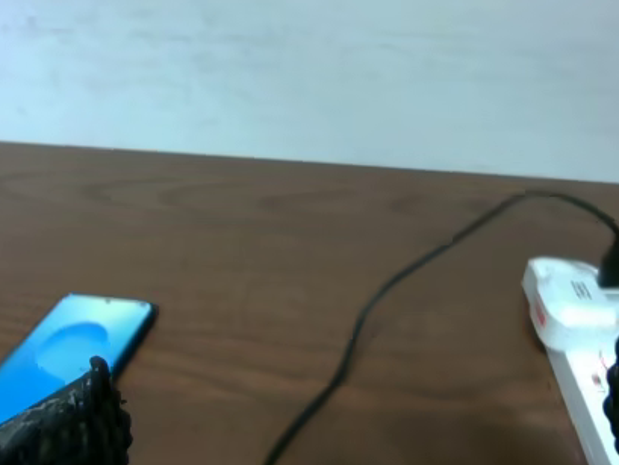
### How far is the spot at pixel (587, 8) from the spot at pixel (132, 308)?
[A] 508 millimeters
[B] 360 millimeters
A

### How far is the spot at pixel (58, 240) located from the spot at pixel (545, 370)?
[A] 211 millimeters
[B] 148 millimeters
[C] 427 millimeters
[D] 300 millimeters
C

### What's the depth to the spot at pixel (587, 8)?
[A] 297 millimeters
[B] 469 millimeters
B

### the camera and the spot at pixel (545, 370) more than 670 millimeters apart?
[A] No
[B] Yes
A

